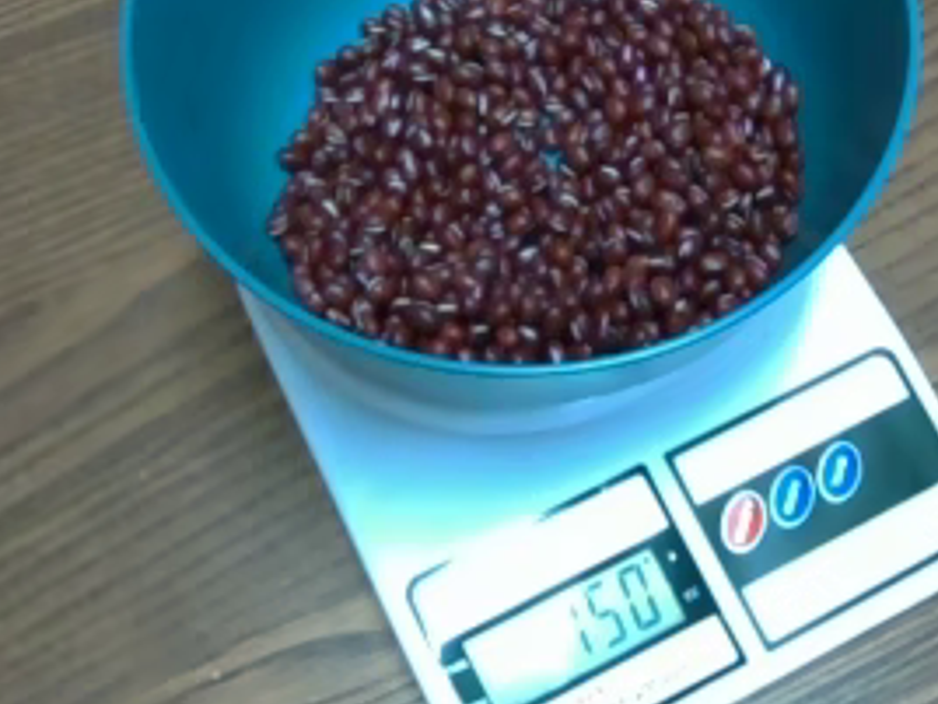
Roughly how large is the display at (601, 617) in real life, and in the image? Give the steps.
Real size ~ 5.4 cm
Edges: (479, 681), (671, 581)
Size in the image = sqrt((671 - 479)**2 + (681 - 581)**2) = 216 px
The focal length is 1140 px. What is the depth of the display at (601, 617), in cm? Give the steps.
Depth = focal length * real size / size in the image = 1140 * 5.4 / 216 = 28.5 cm
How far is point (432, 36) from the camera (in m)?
0.304
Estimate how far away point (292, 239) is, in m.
0.282
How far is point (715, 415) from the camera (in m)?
0.298
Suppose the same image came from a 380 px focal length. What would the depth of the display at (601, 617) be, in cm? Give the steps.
Depth = focal length * real size / size in the image = 380 * 5.4 / 216 = 9.5 cm
